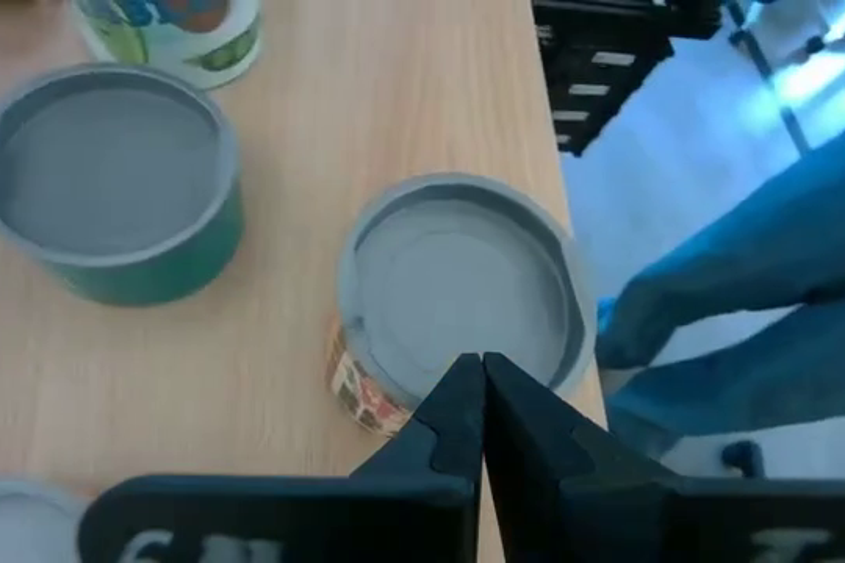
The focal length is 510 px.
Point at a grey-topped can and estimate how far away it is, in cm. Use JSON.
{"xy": [102, 158], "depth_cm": 14.2}
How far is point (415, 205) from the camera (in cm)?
13.7
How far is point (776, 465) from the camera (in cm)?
120.9
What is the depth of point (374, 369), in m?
0.120
